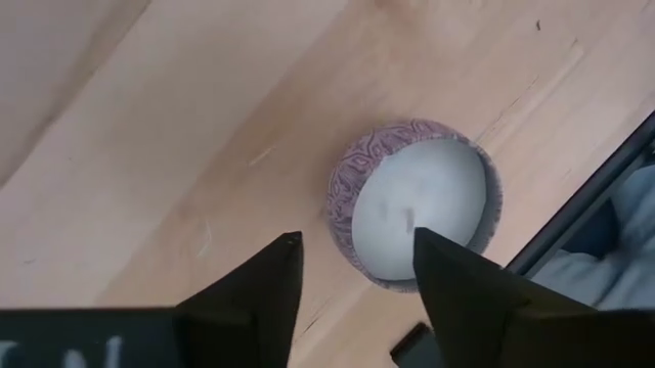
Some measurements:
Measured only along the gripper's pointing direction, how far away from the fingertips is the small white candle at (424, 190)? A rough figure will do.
2 centimetres.

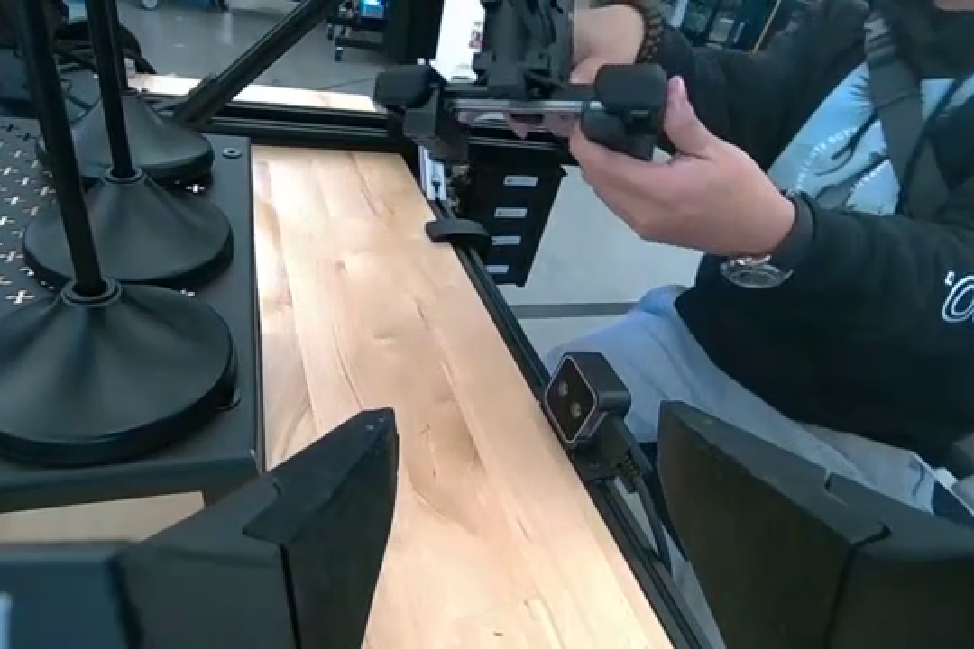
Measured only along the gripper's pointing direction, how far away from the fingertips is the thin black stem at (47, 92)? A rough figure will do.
4 centimetres.

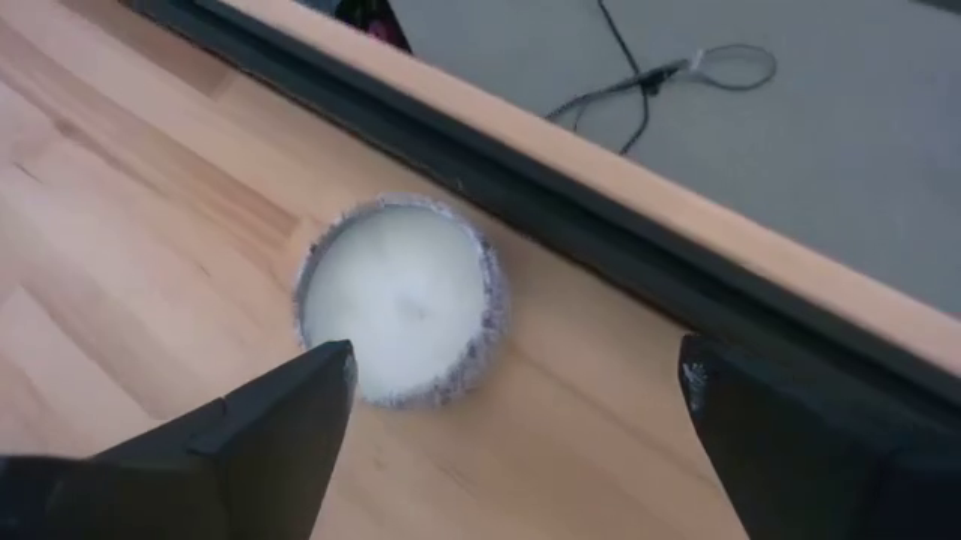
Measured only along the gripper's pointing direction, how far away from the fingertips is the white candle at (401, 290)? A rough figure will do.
4 centimetres.

